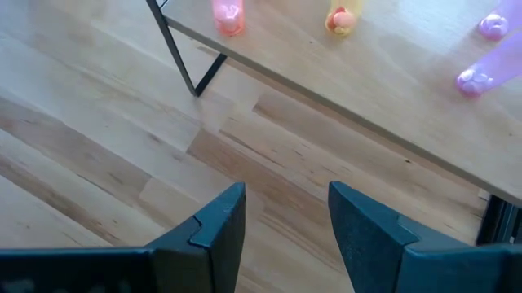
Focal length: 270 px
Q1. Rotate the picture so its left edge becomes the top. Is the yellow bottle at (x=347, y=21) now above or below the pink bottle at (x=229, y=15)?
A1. Below

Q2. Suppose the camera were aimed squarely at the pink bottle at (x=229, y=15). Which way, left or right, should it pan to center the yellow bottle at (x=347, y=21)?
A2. Right

